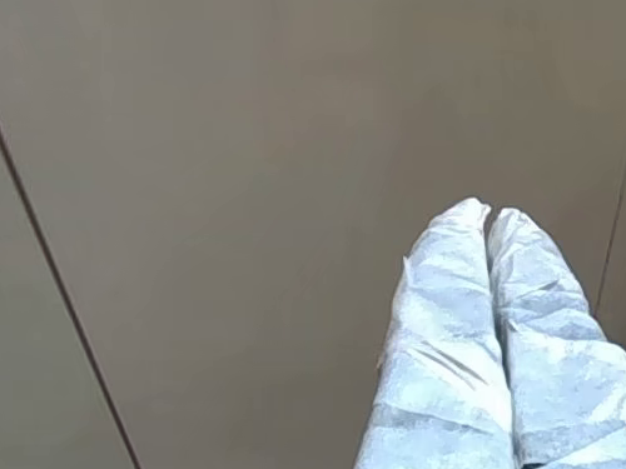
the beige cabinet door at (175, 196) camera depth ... 59.2 centimetres
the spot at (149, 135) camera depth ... 55.6 centimetres
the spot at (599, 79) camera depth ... 58.6 centimetres
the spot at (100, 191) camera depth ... 57.8 centimetres
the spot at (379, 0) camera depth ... 52.0 centimetres
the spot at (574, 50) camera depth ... 56.7 centimetres
